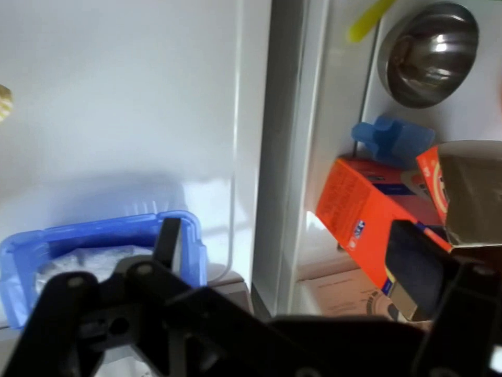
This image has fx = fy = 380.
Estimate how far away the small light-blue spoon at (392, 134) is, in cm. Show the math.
Real size ≈ 6.4 cm
Edge pixels: (384, 163), (398, 118)
Size in the image = √((398 − 384)² + (163 − 118)²) = 47 px
Distance = focal length × real size ÷ size in the image = 380 × 6.4 ÷ 47 = 51.7 cm
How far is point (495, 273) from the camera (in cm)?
11.3
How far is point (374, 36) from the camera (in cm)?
48.4
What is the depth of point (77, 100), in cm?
42.7
